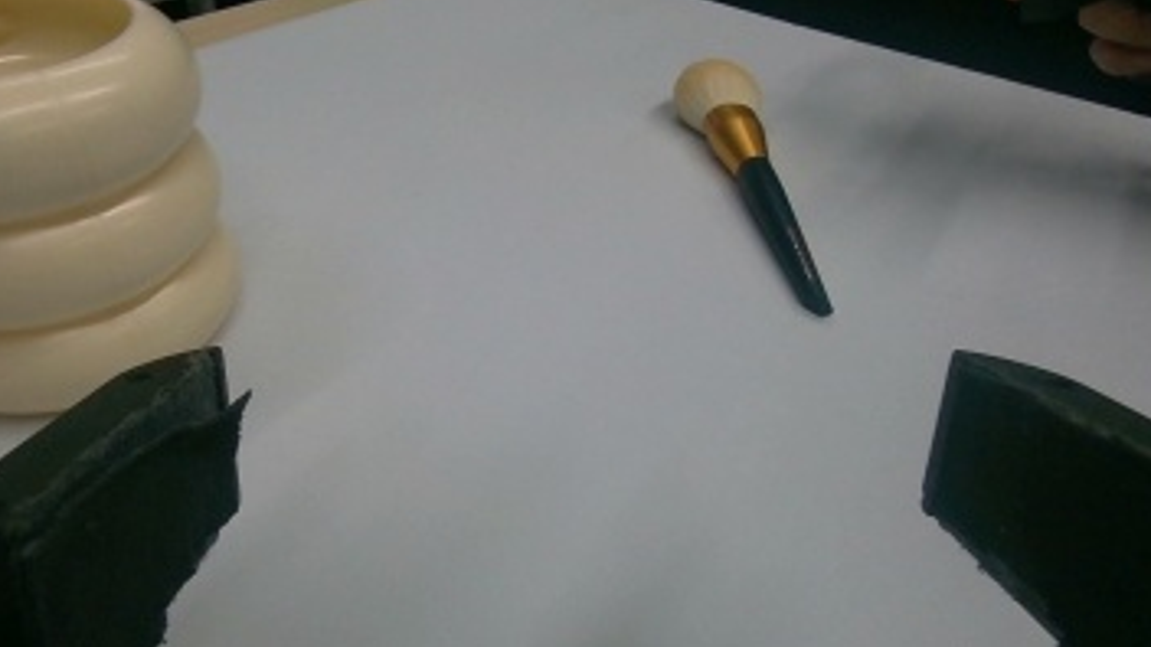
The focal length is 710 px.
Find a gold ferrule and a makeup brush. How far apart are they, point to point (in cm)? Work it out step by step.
Gold ferrule: at (734, 132), depth ≈ 35.1 cm
Makeup brush: at (717, 89), depth ≈ 36.9 cm
Gap in the image plane ≈ 2.7 cm
Depth gap = 36.9 − 35.1 = 1.8 cm
Straight-line distance = √(gap in the image plane² + depth gap²) = √(2.7² + 1.8²) = 3.2 cm
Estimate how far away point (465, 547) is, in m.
0.19
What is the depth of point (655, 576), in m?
0.19
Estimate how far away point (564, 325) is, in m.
0.26
